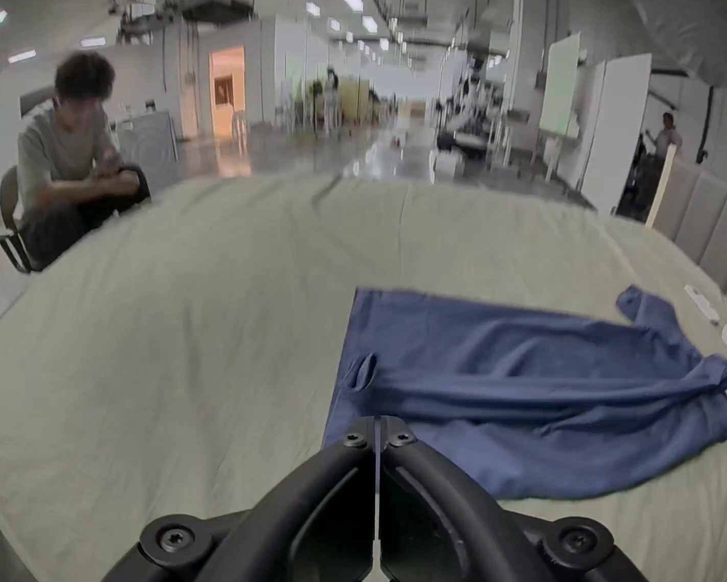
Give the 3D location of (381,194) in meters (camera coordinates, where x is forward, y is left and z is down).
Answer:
(0.735, -0.046, -0.254)

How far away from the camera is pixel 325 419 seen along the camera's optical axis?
24.1 centimetres

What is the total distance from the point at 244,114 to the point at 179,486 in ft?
22.860

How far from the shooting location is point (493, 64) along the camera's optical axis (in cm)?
469.5

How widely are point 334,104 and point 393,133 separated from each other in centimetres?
140.6

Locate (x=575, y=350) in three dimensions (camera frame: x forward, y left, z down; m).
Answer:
(0.305, -0.273, 0.077)

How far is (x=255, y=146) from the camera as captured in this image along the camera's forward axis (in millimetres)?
4380

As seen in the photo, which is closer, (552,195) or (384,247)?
(384,247)

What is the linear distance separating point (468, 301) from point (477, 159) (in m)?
3.858

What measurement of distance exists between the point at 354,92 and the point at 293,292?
691.1 cm

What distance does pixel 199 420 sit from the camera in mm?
227

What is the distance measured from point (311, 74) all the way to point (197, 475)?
7499mm

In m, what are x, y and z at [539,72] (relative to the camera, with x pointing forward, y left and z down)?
(3.616, -3.121, -3.980)

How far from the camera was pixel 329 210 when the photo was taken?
629 mm

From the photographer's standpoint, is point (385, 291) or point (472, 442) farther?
point (385, 291)

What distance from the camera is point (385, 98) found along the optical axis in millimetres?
5587

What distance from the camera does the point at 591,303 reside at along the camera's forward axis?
39.0cm

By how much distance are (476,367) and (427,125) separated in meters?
6.744

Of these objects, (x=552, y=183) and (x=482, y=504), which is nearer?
(x=482, y=504)

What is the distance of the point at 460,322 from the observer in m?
0.347

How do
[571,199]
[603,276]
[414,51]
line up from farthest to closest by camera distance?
[414,51] > [571,199] > [603,276]

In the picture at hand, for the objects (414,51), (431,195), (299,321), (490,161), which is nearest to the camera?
(299,321)

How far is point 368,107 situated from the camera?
18.889ft
